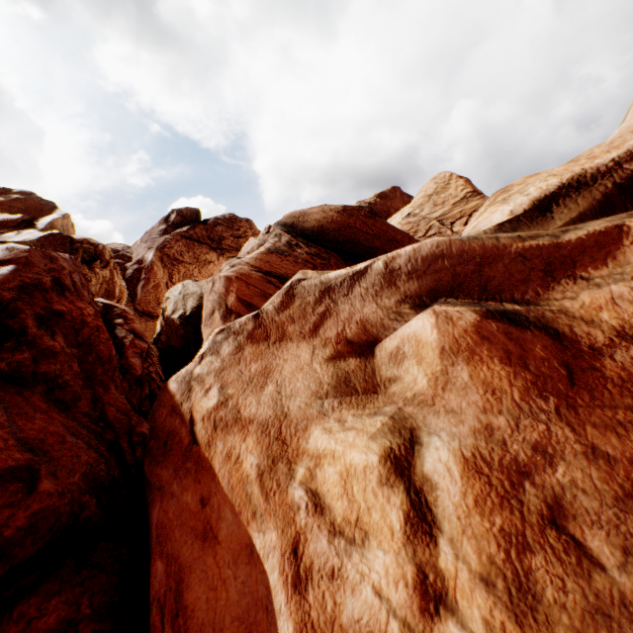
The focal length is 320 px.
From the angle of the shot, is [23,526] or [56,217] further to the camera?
[56,217]

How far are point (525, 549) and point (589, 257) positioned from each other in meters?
2.73

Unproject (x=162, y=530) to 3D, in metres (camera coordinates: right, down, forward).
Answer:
(-2.07, 2.88, 4.25)

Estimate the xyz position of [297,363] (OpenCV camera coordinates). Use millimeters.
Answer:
(-309, 752, 5066)

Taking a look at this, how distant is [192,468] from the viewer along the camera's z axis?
461 cm

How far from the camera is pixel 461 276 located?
3846mm

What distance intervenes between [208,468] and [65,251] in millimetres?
14053

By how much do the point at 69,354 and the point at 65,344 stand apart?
0.70 feet

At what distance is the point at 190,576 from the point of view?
386 centimetres

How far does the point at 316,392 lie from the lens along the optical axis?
15.0 feet

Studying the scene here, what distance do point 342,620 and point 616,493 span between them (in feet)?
8.32

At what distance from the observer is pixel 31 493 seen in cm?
365

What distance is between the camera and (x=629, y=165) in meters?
3.37

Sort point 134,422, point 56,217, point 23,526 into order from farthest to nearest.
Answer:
point 56,217
point 134,422
point 23,526

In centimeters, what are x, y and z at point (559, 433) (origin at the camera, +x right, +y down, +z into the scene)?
(208, 100, 271)

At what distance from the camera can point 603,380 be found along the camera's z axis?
2768 mm

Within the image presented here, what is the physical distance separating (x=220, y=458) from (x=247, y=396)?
0.94 metres

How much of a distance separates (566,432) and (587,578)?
3.33 feet

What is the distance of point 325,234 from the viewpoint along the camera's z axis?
12.0 metres

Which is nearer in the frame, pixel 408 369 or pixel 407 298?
pixel 408 369

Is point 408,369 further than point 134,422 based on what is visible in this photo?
No

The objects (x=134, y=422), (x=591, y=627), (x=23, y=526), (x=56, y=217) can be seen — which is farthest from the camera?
(x=56, y=217)

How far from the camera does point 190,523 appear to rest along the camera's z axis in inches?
165
